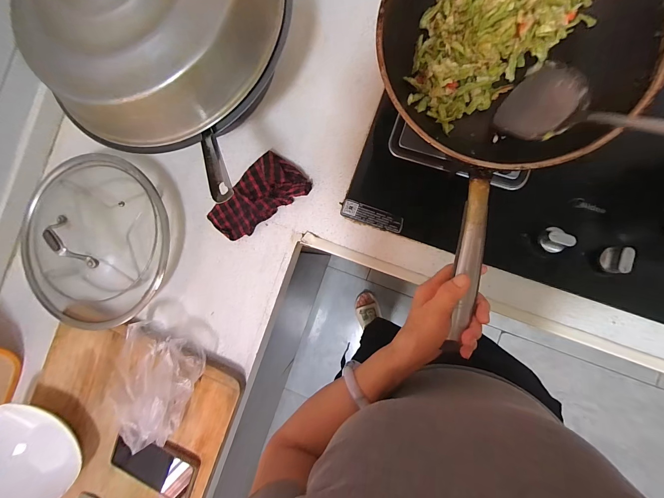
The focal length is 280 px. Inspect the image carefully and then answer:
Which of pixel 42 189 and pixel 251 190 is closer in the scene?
pixel 251 190

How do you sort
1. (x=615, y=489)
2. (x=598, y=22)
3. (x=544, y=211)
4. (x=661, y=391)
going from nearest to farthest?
(x=615, y=489) → (x=598, y=22) → (x=544, y=211) → (x=661, y=391)

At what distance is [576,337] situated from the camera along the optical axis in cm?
45.7

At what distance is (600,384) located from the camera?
3.689 feet

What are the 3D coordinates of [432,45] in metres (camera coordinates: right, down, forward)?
(0.143, -0.289, 0.403)

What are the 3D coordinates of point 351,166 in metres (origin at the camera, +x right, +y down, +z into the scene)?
(0.035, -0.149, 0.511)

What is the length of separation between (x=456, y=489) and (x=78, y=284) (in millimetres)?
686

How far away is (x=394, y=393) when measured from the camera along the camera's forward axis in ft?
1.131

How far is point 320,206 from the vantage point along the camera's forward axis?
0.515m

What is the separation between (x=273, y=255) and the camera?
0.523m

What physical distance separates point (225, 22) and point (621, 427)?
177.4 cm

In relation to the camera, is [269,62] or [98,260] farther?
[98,260]

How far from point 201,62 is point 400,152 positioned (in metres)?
0.323

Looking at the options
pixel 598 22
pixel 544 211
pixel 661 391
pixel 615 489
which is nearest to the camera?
pixel 615 489

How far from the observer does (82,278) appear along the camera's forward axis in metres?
0.553

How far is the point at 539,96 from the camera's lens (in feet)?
1.236

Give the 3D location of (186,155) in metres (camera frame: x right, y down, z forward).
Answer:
(-0.280, -0.180, 0.546)

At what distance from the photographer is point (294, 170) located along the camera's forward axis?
0.503 m

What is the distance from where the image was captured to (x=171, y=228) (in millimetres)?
549

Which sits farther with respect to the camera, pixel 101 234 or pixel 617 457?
pixel 617 457

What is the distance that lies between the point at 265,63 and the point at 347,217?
0.846 ft

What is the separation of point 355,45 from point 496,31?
23.8 centimetres

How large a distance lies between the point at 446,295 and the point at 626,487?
6.85 inches
